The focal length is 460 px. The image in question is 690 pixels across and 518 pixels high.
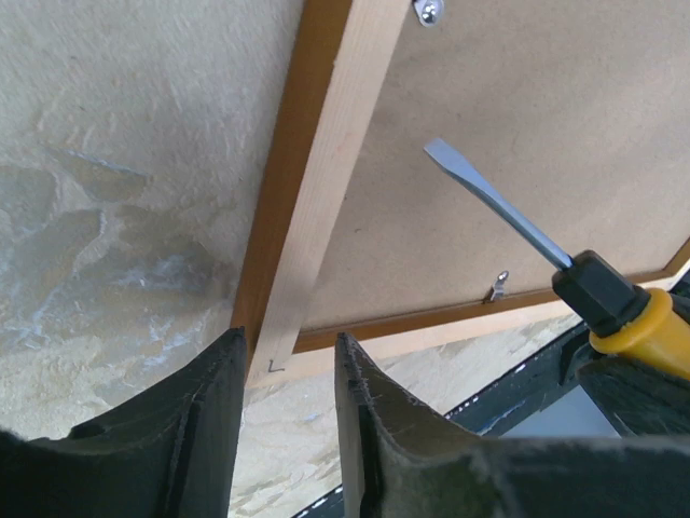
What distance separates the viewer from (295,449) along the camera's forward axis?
25.0cm

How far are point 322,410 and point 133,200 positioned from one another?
159 millimetres

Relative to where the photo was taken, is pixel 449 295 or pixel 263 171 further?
pixel 449 295

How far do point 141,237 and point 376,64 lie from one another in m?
0.076

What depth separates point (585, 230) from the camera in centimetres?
24.0

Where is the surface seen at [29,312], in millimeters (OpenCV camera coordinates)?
(-86, 15, 120)

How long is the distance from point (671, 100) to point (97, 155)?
225 millimetres

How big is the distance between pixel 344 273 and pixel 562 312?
0.162 meters

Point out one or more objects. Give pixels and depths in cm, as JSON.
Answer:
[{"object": "corner rail", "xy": [304, 183], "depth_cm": 11.8}, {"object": "screwdriver", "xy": [498, 206], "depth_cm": 11.3}]

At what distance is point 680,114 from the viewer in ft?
0.712

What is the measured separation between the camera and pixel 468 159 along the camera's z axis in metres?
0.160

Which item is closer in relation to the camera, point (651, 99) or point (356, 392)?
point (356, 392)

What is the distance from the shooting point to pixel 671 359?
0.103 metres

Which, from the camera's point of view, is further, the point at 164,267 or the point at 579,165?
the point at 579,165

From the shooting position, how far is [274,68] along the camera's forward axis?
0.116 m

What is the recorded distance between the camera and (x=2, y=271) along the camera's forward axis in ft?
0.359

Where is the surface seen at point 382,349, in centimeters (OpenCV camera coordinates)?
(1.5, 3.6, 18.8)

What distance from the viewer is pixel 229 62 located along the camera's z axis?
109 millimetres
